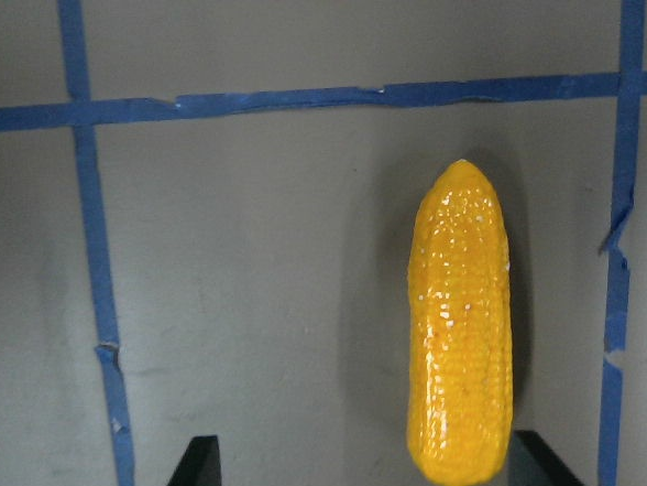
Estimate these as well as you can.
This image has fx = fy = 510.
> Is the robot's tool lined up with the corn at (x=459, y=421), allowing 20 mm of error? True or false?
False
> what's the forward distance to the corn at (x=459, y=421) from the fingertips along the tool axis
1.6 in from the fingertips.
